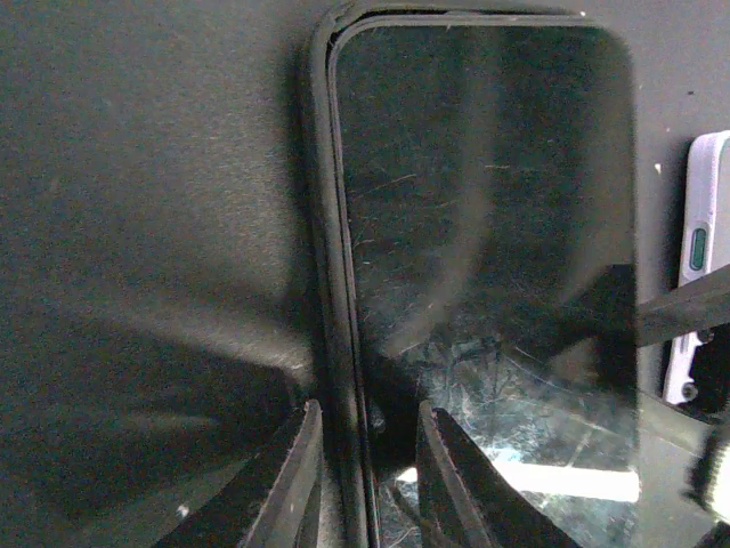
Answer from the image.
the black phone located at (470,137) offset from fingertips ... 2.1 centimeters right, 5.7 centimeters up, 2.8 centimeters forward.
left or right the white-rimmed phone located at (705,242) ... Right.
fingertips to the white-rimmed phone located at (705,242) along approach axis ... 11.7 centimeters.
